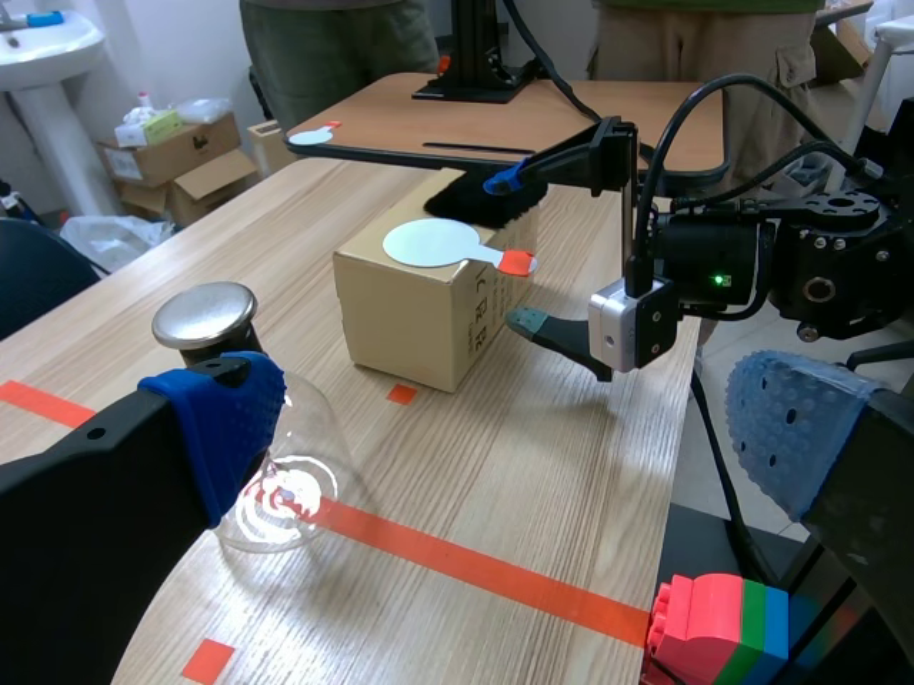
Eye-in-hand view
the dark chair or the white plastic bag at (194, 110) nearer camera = dark chair
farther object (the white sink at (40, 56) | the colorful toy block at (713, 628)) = white sink
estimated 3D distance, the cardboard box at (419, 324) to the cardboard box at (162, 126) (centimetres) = 215
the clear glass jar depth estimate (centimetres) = 31
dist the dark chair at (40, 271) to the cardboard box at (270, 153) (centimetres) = 150
